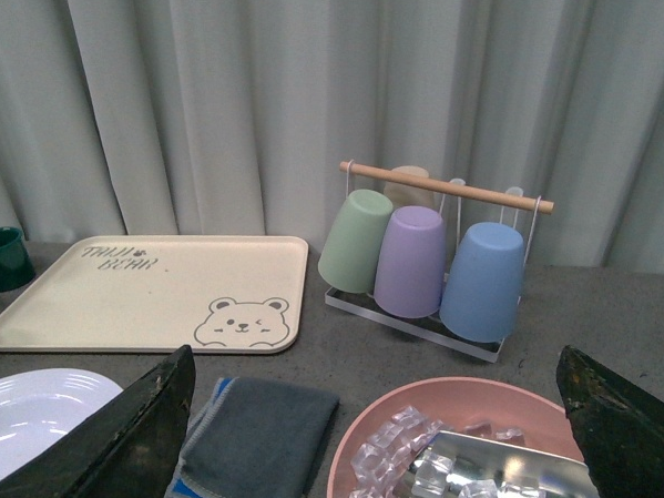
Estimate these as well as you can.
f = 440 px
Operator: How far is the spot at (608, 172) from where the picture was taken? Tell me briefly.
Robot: Depth: 0.628 metres.
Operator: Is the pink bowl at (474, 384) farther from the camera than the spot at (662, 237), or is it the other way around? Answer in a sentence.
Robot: It's the spot at (662, 237).
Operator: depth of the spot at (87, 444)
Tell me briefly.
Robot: Approximately 0.068 metres.
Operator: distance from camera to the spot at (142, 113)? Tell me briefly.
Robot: 0.620 metres or so.
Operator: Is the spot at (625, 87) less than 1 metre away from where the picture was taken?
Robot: Yes
